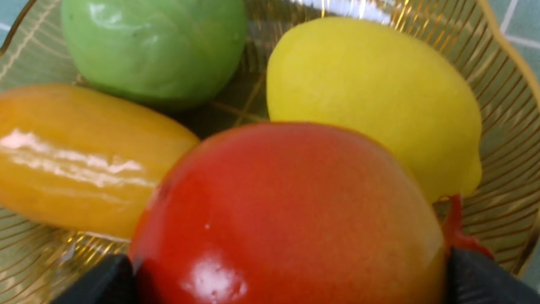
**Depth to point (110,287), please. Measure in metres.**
0.095 m or so.

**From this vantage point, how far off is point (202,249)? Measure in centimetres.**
Its depth is about 9.9 cm.

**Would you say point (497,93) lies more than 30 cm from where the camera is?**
no

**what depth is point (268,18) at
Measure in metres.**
It's roughly 0.256 m from the lens.

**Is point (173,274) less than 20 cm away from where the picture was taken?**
yes

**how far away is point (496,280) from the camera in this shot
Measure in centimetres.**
Point (496,280) sits about 10.3 cm away.

